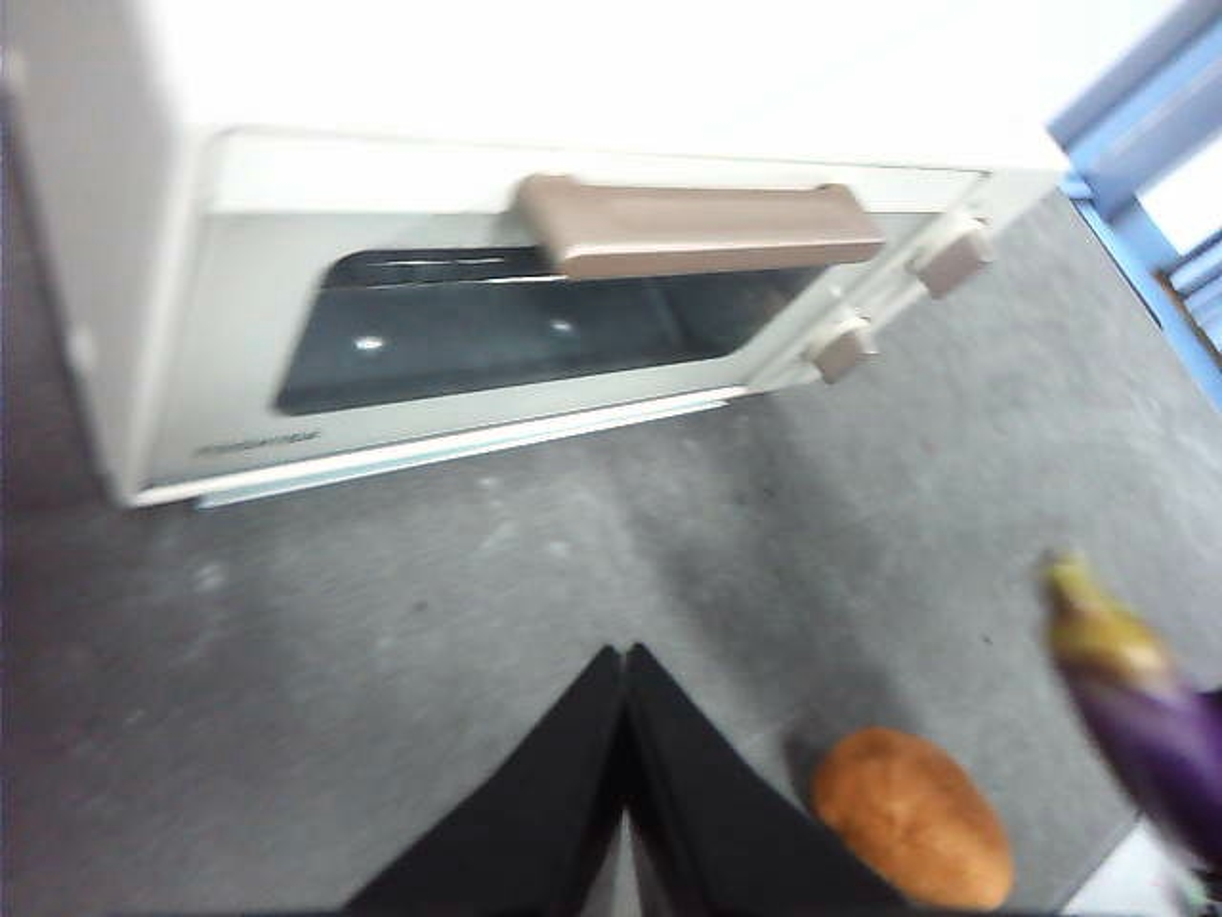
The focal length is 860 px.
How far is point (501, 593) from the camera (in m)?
0.379
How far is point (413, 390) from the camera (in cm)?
32.4
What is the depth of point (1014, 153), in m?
0.345
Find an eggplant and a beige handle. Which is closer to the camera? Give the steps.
Eggplant: at (1156, 726), depth ≈ 26.4 cm
Beige handle: at (600, 230), depth ≈ 22.3 cm
Depths: 22.3 < 26.4
Closer to the camera: beige handle
